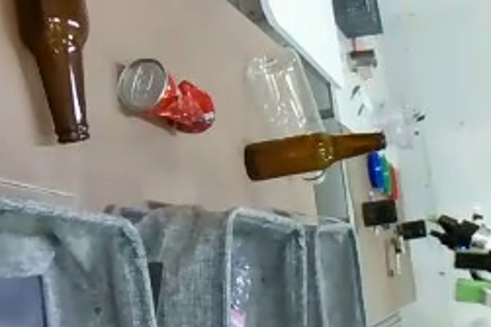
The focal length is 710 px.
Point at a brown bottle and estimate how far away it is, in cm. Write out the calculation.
Position in the image: (51, 16)
Endpoints: (18, 25), (86, 16)
Span in the image = √((86 − 18)² + (25 − 16)²) = 69 px
Physical span ≈ 5.4 cm
Depth = focal length × physical span / span in the image = 710 × 5.4 / 69 = 55.6 cm
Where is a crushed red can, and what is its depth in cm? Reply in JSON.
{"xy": [151, 94], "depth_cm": 66.2}
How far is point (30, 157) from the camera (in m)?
0.525
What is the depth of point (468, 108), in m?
3.613
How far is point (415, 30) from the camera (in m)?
3.734
